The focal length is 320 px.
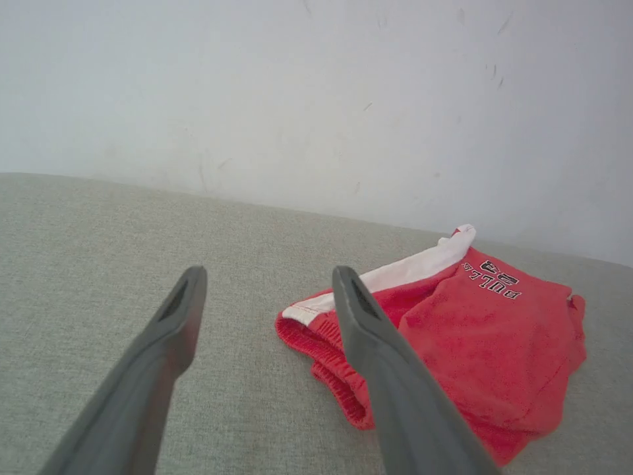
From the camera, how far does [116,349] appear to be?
0.194m

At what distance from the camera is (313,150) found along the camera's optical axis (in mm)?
528

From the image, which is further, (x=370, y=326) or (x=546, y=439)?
(x=546, y=439)

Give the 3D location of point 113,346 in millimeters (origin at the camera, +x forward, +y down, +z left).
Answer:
(195, 72, 133)

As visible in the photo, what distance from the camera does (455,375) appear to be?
0.215 meters

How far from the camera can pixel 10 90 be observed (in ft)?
1.389

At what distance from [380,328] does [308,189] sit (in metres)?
0.497

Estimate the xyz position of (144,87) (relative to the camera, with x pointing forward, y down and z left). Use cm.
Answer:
(44.7, -21.7, 24.7)

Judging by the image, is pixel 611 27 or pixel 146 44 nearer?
pixel 146 44

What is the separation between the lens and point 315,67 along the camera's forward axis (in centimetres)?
46.0

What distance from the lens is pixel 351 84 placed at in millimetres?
477

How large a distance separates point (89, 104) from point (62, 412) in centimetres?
46.0

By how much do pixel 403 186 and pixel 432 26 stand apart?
23.2cm

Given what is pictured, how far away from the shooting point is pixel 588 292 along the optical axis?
0.419 metres

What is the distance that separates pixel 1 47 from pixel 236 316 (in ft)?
1.688

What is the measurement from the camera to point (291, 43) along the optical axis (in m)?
0.440

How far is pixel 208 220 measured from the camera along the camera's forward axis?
0.360m

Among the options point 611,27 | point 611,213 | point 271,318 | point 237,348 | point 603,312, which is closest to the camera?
point 237,348

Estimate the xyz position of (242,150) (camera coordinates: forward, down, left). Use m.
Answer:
(0.515, -0.139, 0.119)

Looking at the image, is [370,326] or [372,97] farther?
[372,97]

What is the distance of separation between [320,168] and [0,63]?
0.489 m

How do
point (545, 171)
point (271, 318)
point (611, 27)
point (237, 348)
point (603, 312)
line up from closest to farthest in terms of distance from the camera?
point (237, 348) → point (271, 318) → point (603, 312) → point (611, 27) → point (545, 171)

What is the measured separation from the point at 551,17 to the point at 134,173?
0.648 meters
